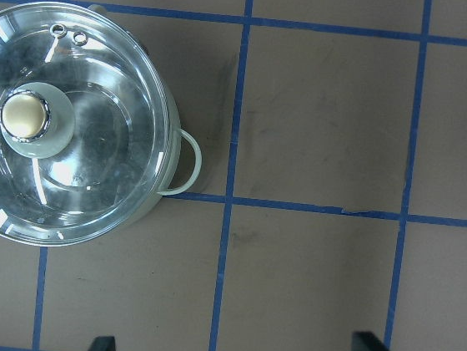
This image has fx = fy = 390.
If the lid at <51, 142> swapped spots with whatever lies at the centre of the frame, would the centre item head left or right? Left
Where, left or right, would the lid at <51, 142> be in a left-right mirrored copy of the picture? Right
